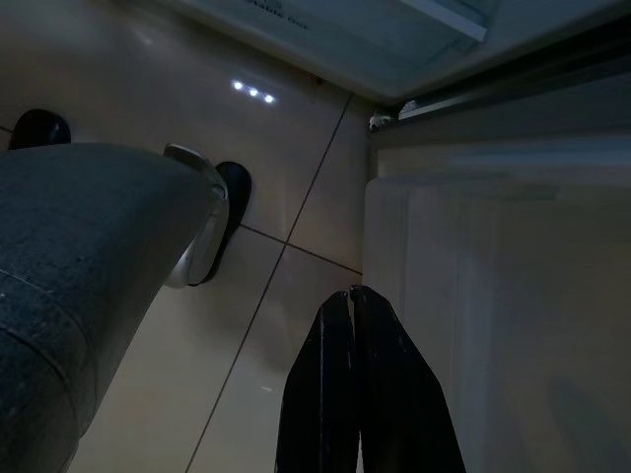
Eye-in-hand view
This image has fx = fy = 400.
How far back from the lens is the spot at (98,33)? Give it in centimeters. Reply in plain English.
Looking through the camera, the spot at (98,33) is about 55.1 cm away.
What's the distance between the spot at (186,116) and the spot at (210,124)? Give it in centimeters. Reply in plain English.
Straight-line distance, the spot at (186,116) to the spot at (210,124): 3.6 cm.
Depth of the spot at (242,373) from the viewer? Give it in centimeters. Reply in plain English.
The image puts the spot at (242,373) at a depth of 66.2 cm.
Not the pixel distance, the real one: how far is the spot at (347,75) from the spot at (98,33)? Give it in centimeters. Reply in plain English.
The direct distance between the spot at (347,75) and the spot at (98,33) works out to 35.6 cm.
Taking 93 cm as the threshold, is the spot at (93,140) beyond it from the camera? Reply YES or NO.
NO.
